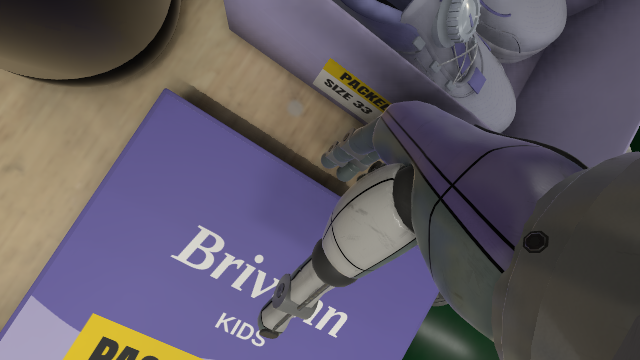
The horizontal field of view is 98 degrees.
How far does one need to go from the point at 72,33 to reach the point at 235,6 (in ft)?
0.31

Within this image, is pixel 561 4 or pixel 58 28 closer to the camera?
pixel 58 28

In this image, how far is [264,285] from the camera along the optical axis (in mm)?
222

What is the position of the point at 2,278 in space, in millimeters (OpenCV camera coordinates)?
(-238, 74, 211)

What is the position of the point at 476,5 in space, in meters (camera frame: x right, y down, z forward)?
(0.096, -0.107, 0.172)

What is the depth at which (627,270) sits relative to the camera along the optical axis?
34 mm

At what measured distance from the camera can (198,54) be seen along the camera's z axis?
0.23m

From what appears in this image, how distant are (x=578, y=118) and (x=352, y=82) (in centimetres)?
18.7

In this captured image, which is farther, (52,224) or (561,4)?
(561,4)

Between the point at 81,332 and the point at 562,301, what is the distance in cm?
26.9

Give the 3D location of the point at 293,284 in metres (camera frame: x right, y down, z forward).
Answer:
(-0.012, 0.048, 0.129)

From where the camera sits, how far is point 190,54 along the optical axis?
231mm

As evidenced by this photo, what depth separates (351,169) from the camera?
0.22 metres

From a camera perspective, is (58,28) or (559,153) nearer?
(559,153)

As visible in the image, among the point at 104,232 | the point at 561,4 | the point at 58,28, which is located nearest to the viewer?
the point at 58,28

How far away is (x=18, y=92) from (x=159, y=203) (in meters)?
0.13

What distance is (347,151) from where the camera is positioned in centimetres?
17.9

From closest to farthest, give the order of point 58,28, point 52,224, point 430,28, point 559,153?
1. point 559,153
2. point 58,28
3. point 430,28
4. point 52,224

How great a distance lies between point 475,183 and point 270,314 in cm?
11.6

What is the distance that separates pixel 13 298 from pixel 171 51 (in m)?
0.22

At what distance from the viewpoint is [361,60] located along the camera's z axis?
167 mm

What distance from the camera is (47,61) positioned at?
6.21 inches

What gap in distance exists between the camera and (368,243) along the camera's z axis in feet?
0.31
